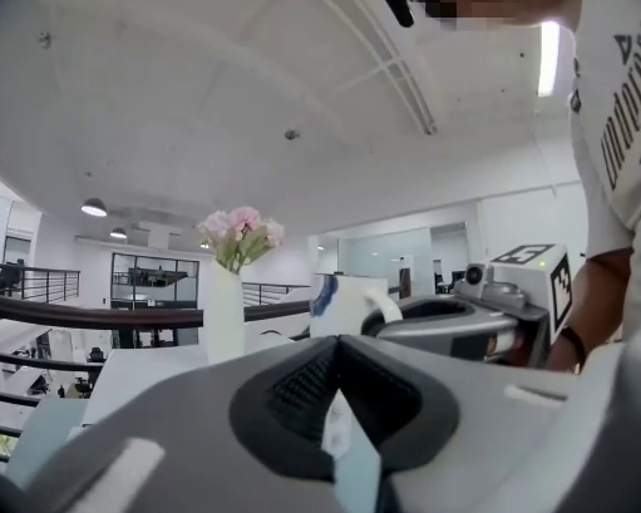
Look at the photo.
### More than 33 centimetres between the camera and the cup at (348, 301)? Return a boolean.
False

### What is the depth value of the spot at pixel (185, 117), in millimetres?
2209

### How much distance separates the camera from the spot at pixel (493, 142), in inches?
70.9

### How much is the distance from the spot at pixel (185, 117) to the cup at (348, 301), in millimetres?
3730

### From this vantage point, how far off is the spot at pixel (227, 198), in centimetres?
489.5

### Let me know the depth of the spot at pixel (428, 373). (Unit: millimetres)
57

